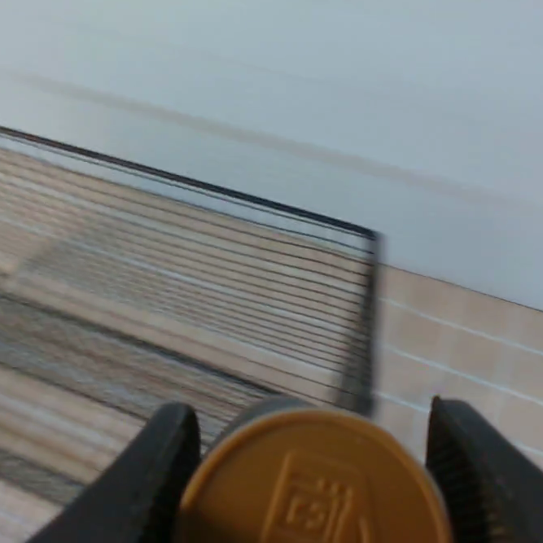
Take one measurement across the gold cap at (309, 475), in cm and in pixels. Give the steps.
Physical size ≈ 2.8 cm
Edges: (194, 475), (429, 475)
Size in the image = 429 - 194 = 235 px
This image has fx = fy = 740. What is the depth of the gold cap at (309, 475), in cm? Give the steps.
Distance from the camera = focal length · physical size / size in the image = 740 · 2.8 / 235 = 8.8 cm
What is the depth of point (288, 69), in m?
0.463
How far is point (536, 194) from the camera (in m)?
0.481
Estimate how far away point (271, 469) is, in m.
0.087
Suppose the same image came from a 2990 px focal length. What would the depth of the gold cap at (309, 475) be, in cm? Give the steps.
Distance from the camera = focal length · physical size / size in the image = 2990 · 2.8 / 235 = 35.6 cm
